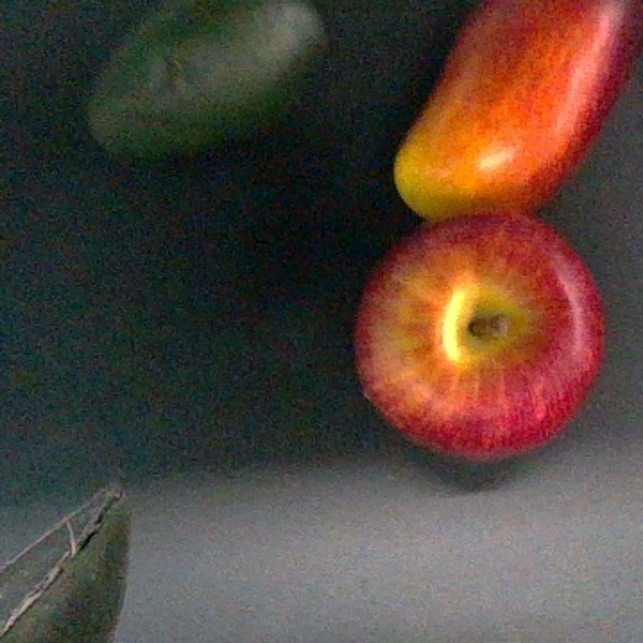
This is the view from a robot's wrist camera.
Q1. tool tip to the oblong fruit at (525,88), in tool frame
Don't guess: give 'n/a' if it isn't shown.
A1. 46 millimeters to the right, 28 millimeters up and 176 millimeters forward.

Q2. Do you have the apple in sight? Reply YES or NO.
A2. YES.

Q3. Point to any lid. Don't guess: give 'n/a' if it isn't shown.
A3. n/a

